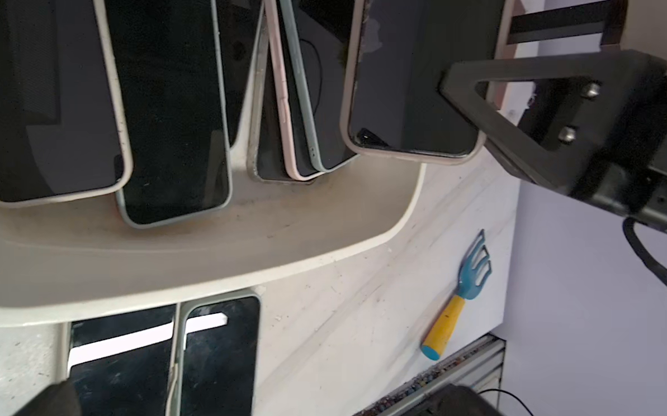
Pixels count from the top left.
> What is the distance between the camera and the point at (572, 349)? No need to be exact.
75cm
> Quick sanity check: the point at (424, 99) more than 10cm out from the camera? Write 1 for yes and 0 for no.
1
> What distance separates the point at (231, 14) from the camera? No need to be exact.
25cm
